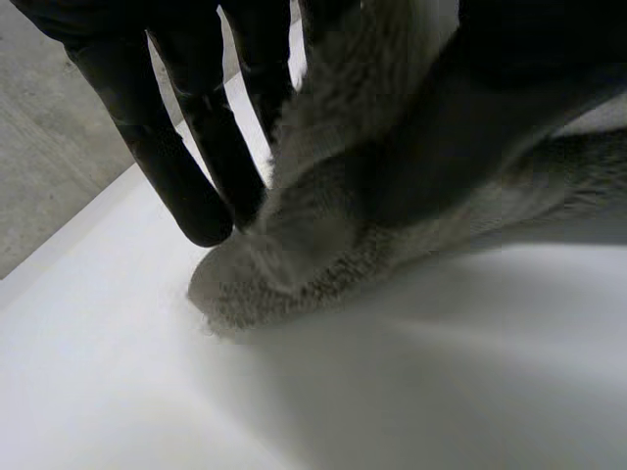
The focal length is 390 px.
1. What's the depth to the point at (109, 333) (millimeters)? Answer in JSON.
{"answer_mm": 220}
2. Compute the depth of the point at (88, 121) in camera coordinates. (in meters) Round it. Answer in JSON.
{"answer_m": 0.55}
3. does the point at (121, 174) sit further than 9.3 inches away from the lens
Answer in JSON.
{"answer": true}
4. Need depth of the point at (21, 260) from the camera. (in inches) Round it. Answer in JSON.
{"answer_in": 20}
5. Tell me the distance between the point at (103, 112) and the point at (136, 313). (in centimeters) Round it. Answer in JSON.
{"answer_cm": 47}
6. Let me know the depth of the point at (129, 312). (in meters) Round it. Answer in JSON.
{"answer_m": 0.23}
